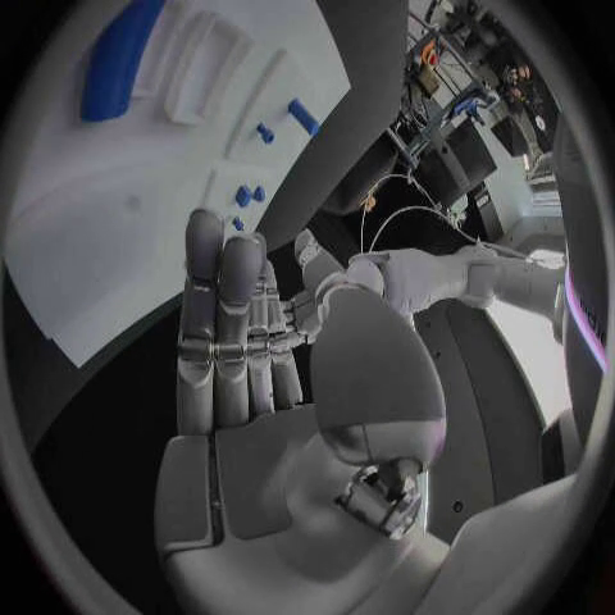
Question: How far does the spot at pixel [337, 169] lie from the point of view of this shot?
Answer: ~47.4 centimetres

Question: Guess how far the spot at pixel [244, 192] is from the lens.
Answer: ~21.2 centimetres

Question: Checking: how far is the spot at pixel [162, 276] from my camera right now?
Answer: ~21.0 centimetres

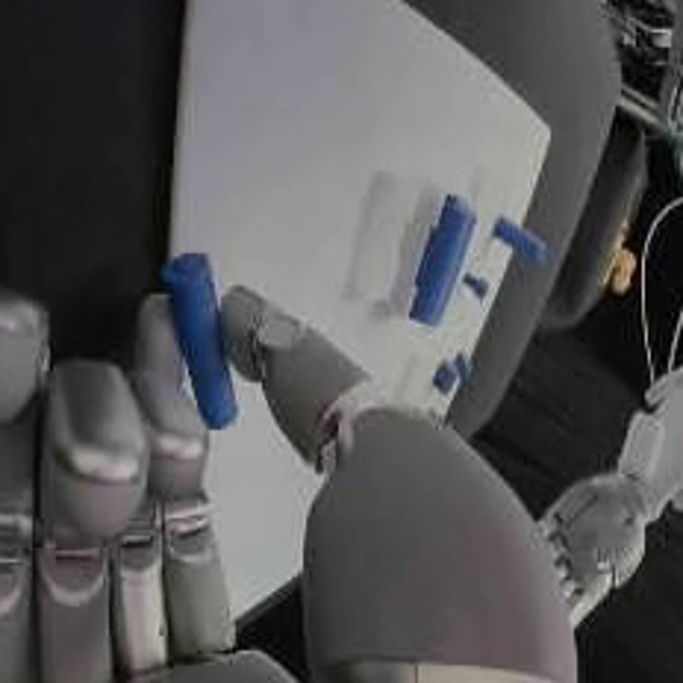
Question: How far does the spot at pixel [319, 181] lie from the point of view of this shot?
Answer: ~17.7 centimetres

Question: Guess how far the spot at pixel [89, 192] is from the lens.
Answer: ~10.8 centimetres

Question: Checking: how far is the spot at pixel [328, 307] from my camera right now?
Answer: ~22.1 centimetres

